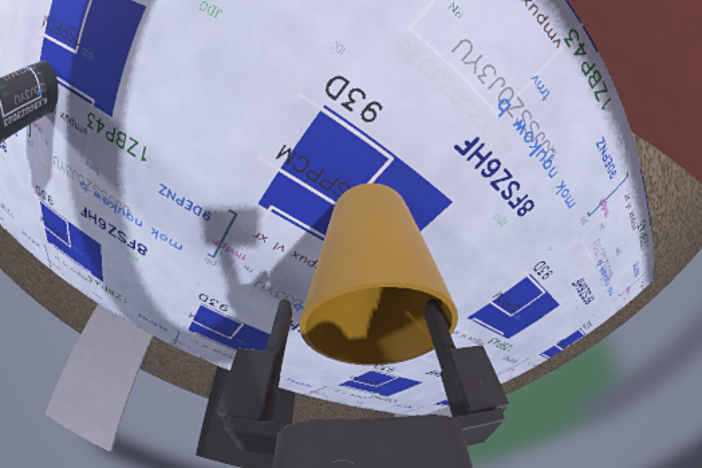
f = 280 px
Does the hand have to go higher or lower in its camera image to point at the cup near 371,260? -> Up.
Does the hand have to go higher or lower in its camera image to point at the point at 541,65? -> Up.
Does the hand have to go higher or lower in its camera image to point at the point at 528,334? -> Down.
Does the hand have to go higher or lower in its camera image to point at the point at 251,35? -> Up.
sideways offset the cup near 371,260 vs gripper -> Right 4 mm.
Let me know the depth of the cup near 371,260. -> 123 mm.
Ignoring left-right and up-down, how far ahead of the fingers along the gripper's pointing direction is the point at 528,334? -> 123 mm.
